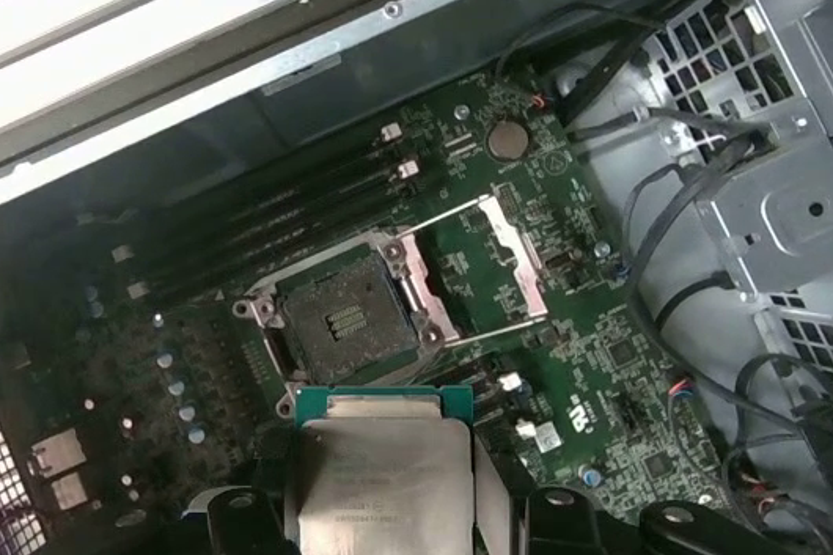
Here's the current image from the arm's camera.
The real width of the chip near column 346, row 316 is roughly 5.5 centimetres.
